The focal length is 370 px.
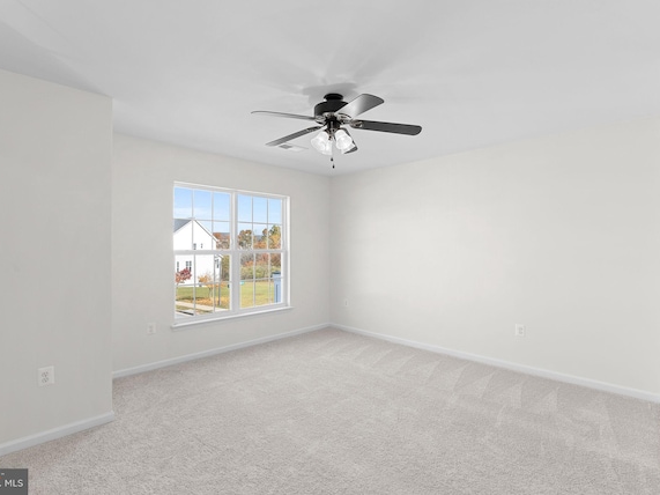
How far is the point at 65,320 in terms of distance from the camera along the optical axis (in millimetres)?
2589

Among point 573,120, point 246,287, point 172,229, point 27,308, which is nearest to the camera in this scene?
point 27,308

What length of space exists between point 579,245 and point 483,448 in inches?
89.0

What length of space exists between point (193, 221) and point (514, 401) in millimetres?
3847

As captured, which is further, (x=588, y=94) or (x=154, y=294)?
(x=154, y=294)

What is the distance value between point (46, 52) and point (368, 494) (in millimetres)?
3110

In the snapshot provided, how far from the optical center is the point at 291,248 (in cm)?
543

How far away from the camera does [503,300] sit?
13.7ft

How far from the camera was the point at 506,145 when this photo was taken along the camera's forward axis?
13.5 ft

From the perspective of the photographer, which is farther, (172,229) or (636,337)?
(172,229)

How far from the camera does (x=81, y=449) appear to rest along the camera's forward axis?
239cm

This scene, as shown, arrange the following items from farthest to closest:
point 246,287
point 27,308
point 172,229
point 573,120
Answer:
point 246,287
point 172,229
point 573,120
point 27,308

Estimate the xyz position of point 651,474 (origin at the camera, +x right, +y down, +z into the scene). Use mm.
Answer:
(1885, 1336, 2241)

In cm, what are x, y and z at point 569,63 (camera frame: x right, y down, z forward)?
(145, -112, 230)

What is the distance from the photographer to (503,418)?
2944 millimetres

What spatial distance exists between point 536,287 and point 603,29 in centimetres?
262

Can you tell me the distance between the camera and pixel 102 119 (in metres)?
2.76

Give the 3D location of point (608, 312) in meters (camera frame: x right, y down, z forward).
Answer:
(2.57, 0.61, 3.52)

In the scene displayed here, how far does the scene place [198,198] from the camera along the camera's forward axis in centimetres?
451

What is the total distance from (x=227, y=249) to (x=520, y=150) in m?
3.62

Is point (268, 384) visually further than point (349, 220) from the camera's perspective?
No

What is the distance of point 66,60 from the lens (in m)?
2.21

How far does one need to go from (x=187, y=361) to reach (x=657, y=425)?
4291mm
